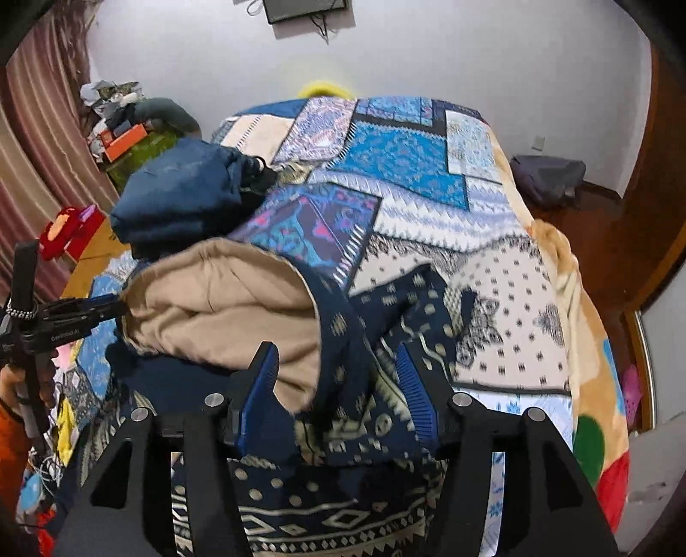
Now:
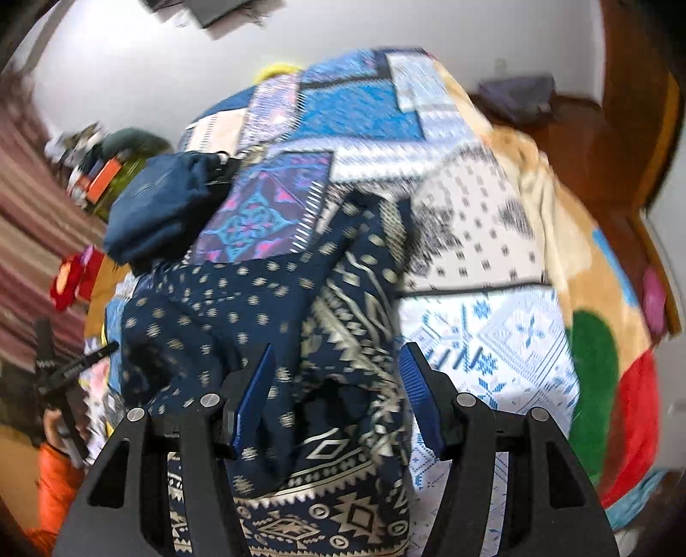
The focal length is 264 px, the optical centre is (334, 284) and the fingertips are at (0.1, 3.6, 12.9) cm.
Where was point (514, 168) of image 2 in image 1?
[554, 268]
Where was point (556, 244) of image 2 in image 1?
[576, 352]
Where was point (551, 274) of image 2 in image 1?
[571, 382]
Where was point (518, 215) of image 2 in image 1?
[555, 323]
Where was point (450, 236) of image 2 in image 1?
[493, 330]
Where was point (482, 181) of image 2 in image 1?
[528, 278]
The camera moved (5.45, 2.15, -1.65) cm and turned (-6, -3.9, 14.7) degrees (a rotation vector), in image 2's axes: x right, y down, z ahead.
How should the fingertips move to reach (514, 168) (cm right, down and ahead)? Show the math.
In image 1: (554, 268)
Lens distortion: too large to triangulate
Estimated depth ≈ 21.4 cm
Right of the camera ≈ 19.3 cm
Down from the camera ≈ -12.4 cm
Offset = (right, down, depth) − fingertips = (19.3, -12.4, 21.4) − (0.1, 3.6, 12.9) = (19.2, -16.0, 8.5) cm
Would the fingertips close on that exact spot? no
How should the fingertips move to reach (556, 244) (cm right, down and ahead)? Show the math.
In image 1: (576, 352)
Lens distortion: too large to triangulate
Estimated depth ≈ 16.6 cm
Right of the camera ≈ 19.1 cm
Down from the camera ≈ -3.4 cm
Offset = (right, down, depth) − fingertips = (19.1, -3.4, 16.6) − (0.1, 3.6, 12.9) = (19.0, -7.0, 3.7) cm
Would the fingertips close on that exact spot? no
